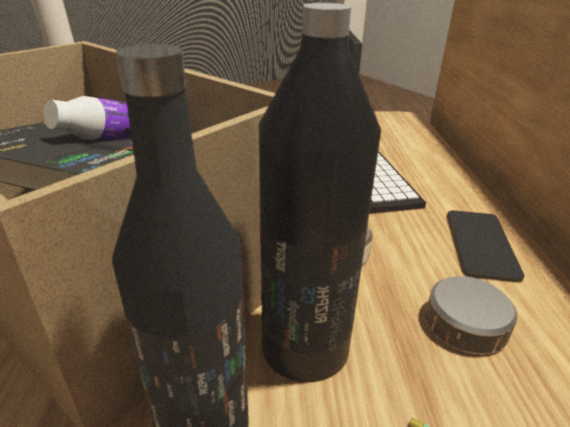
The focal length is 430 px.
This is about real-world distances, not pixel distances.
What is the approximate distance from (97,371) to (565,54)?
2.181ft

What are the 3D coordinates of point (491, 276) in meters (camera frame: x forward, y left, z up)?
(0.523, -0.249, -0.076)

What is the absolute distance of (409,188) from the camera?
0.682 metres

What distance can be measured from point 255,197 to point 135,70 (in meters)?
0.220

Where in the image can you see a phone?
[484,246]

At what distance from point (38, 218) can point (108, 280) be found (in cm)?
7.3

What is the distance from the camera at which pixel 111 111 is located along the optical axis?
487 mm

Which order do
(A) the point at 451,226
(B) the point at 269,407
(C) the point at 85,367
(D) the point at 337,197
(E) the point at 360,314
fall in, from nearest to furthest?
1. (D) the point at 337,197
2. (C) the point at 85,367
3. (B) the point at 269,407
4. (E) the point at 360,314
5. (A) the point at 451,226

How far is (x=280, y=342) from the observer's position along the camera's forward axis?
0.383 metres

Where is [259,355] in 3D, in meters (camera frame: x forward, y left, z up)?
(0.425, 0.025, -0.139)

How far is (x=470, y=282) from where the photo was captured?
1.538 ft

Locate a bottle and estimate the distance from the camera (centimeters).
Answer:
[315,200], 29.5 centimeters

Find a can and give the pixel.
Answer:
(470, 315)

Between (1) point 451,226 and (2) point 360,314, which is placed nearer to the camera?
(2) point 360,314

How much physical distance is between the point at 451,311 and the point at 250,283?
20.3cm

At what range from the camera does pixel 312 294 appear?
1.119 ft

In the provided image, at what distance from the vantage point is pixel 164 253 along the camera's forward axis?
0.228 meters

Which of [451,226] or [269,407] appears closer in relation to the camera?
[269,407]

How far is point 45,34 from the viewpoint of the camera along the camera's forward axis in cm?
67.2

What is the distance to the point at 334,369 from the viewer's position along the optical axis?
402 millimetres
